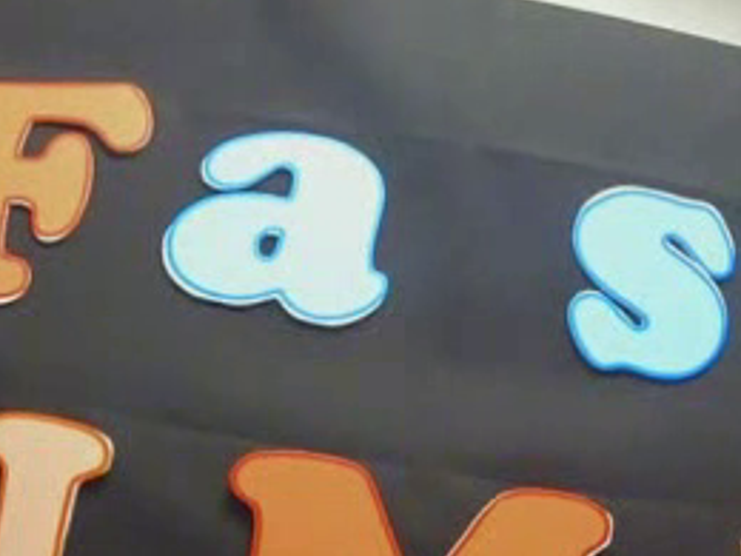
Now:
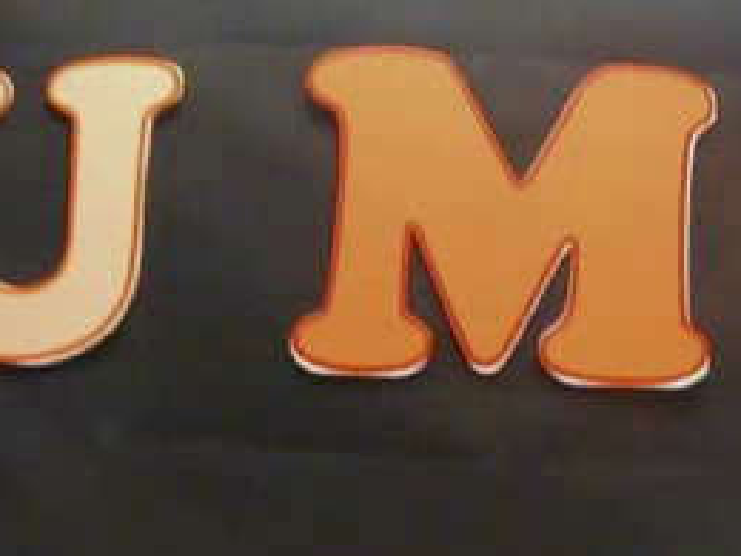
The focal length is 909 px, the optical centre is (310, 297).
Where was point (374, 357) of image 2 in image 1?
out of view
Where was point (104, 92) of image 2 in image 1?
[35, 449]
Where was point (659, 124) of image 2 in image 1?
[555, 546]
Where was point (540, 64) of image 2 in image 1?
[452, 478]
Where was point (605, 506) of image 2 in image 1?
out of view
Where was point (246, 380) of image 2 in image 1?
out of view
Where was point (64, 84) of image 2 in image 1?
out of view
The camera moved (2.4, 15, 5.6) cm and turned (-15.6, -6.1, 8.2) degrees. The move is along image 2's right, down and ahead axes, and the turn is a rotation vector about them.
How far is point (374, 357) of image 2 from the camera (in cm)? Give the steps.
Match in image 1: out of view, so can't triangulate
Depth by eye ≈ 72.0 cm
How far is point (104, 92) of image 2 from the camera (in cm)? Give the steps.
Match in image 1: (35, 449)
Lens distortion: too large to triangulate
Depth by eye ≈ 73.6 cm
